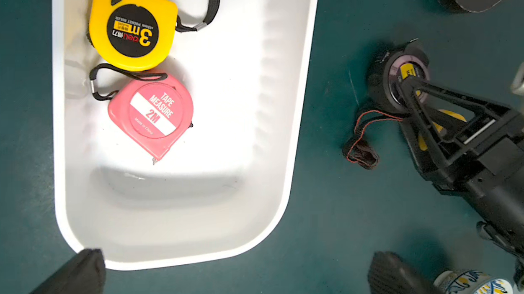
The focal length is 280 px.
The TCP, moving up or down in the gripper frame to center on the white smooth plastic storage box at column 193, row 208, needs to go 10.3 centimetres down.
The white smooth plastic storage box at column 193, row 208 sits 25.7 centimetres from the camera.
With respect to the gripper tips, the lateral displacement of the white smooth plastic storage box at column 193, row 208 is 4.1 centimetres to the left.
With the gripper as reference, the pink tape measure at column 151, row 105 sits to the left.
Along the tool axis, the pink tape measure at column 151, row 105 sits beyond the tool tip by 13.5 centimetres.
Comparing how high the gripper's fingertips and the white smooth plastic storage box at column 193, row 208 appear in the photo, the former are lower.
